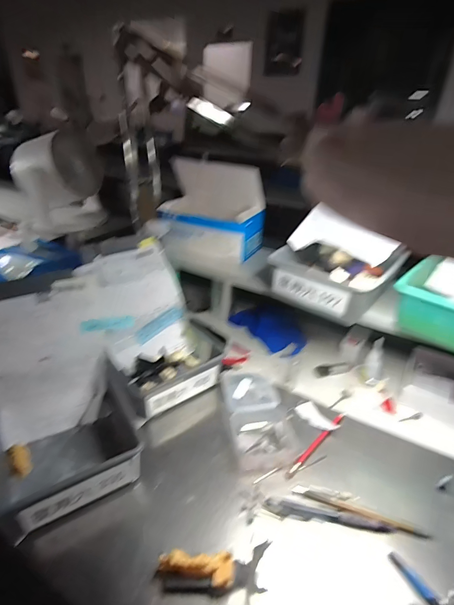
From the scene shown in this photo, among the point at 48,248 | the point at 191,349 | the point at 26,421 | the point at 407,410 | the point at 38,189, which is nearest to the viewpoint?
the point at 26,421

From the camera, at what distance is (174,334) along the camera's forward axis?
0.62 m

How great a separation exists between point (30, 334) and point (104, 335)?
95mm

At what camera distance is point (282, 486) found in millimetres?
420

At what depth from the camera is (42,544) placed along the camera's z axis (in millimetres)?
373

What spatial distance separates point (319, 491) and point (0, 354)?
0.43 metres

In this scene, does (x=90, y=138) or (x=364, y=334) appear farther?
(x=90, y=138)

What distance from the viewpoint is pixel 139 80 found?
1.937ft

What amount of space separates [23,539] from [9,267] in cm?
63.8

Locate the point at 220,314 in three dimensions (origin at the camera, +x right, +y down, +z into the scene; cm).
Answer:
(-1.3, 2.6, 73.0)

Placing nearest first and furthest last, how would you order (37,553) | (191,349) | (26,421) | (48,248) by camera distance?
(37,553) → (26,421) → (191,349) → (48,248)

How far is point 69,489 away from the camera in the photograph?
1.171 ft

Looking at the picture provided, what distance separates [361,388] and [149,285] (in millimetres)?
388

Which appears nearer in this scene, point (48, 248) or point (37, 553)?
point (37, 553)

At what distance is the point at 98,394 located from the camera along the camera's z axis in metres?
0.50

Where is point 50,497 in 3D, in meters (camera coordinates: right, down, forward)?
(-0.178, 0.197, 0.346)

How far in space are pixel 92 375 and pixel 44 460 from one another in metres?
0.12

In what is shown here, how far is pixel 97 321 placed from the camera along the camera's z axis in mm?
491

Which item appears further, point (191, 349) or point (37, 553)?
point (191, 349)

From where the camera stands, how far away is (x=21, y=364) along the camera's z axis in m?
0.45

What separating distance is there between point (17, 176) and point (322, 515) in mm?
830

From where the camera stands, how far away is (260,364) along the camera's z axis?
613 millimetres

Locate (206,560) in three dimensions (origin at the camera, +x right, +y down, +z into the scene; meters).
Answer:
(-0.019, 0.244, 0.323)
